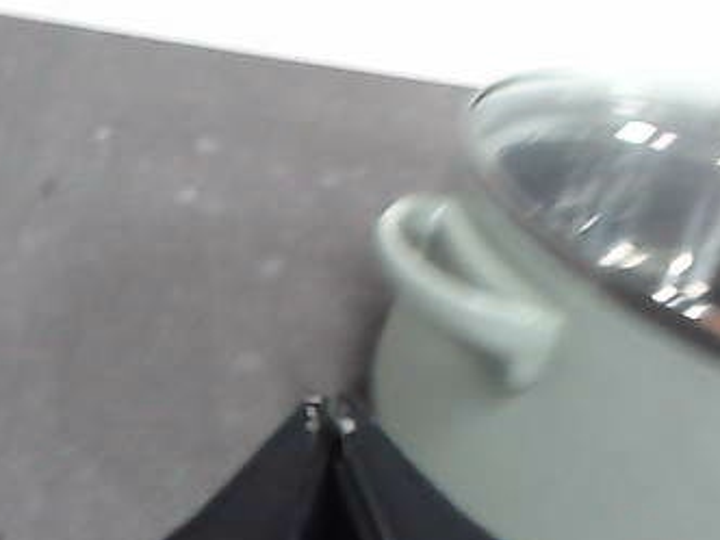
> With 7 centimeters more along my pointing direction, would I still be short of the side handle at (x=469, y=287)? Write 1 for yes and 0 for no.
1
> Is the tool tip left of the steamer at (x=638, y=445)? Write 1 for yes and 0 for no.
1
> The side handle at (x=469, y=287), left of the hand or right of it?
right
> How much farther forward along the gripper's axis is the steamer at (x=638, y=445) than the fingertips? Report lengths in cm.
11.8
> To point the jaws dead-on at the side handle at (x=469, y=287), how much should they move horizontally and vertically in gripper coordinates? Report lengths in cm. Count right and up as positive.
4.4, -5.3
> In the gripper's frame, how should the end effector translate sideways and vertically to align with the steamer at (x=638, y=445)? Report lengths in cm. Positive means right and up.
8.5, -7.9
